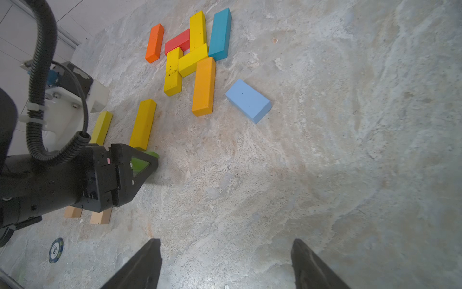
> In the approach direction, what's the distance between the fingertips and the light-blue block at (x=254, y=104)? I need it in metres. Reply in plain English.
The forward distance from the fingertips along the tool axis to the light-blue block at (x=254, y=104) is 0.142 m.
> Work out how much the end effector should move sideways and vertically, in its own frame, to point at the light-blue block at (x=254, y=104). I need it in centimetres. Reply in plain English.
The sideways and vertical offset from the gripper's axis to the light-blue block at (x=254, y=104) is 3.6 cm right and 4.7 cm up.
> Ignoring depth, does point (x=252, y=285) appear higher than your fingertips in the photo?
No.
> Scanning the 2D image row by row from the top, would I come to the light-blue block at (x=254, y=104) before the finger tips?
Yes.
